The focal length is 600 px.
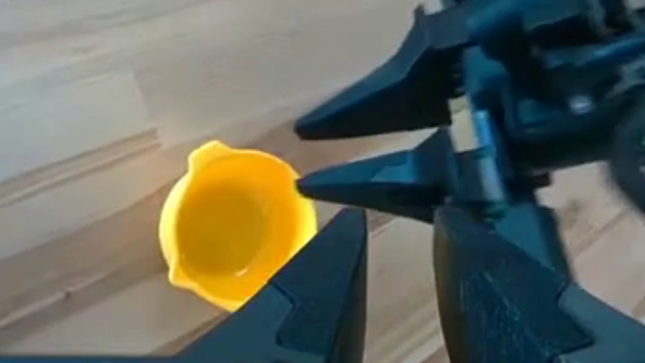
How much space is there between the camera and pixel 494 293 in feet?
0.24

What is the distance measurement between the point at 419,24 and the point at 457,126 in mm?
53

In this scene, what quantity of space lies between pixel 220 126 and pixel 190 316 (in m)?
0.10

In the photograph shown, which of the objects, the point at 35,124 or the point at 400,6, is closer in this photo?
the point at 35,124

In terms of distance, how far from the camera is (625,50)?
193 millimetres

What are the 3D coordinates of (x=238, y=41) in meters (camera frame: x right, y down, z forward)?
(-0.046, -0.078, 0.328)

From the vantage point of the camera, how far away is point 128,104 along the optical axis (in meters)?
0.30

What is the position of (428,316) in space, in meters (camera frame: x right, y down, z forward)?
(0.067, 0.084, 0.382)

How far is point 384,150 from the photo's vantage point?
372mm

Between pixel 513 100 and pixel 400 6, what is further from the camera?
pixel 400 6

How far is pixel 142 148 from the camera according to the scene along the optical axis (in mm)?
300

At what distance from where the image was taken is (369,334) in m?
0.36

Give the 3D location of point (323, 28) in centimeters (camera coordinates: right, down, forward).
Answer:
(0.1, -9.2, 35.5)

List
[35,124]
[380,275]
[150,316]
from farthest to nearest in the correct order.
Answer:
[380,275], [150,316], [35,124]

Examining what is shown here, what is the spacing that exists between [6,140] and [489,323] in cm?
25.5

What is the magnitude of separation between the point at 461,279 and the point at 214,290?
0.22m

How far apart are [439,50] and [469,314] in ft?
0.58

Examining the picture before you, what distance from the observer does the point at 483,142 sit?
21.8cm

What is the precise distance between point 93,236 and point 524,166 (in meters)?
0.20

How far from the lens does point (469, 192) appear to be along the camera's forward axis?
0.21m

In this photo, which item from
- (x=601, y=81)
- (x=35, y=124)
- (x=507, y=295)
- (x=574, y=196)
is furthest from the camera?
(x=574, y=196)

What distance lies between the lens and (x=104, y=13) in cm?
29.3
